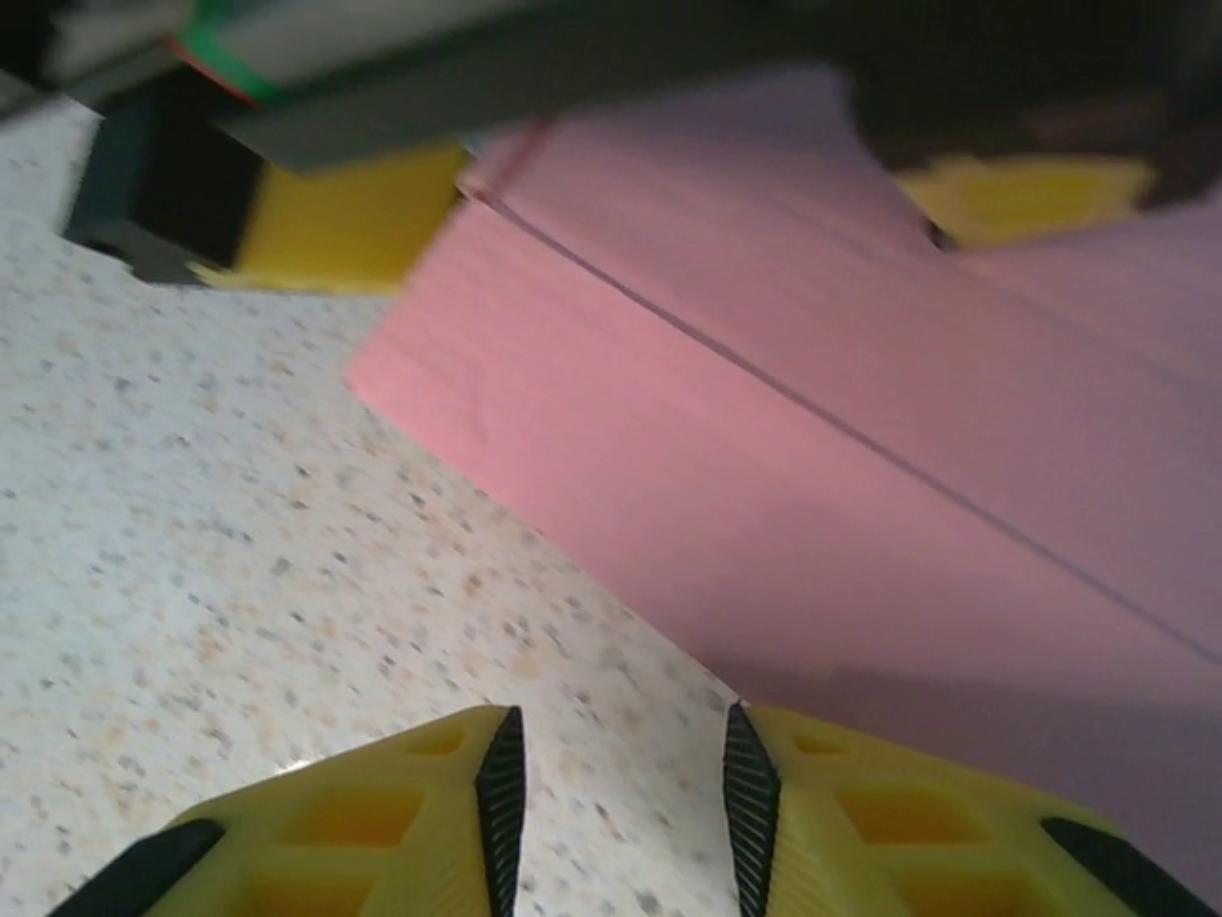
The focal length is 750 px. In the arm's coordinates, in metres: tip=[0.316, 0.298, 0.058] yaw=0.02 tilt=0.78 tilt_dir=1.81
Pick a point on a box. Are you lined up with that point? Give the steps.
Box: pixel (764, 478)
Where the gripper would land if lowered straight down: (681, 729)
Error right in the picture ≈ 0.019 m
Error up in the picture ≈ 0.037 m
Picture right, in the arm's axes = (cos(yaw), sin(yaw)) = (cos(0.02), sin(0.02)) = (1.000, 0.020)
Picture up, in the arm's axes = (-sin(yaw), cos(yaw)) = (-0.020, 1.000)
Move = error right × picture right + error up × picture up = 0.019 × (1.000, 0.020) + 0.037 × (-0.020, 1.000) = (0.018, 0.037) m
Target = tip + move = (0.316, 0.298) + (0.018, 0.037) = (0.334, 0.335) m
Distance to move = √(0.018² + 0.037²) = 0.041 m
Lined up (within 0.02 m)? 0.041 ≥ 0.02, so no
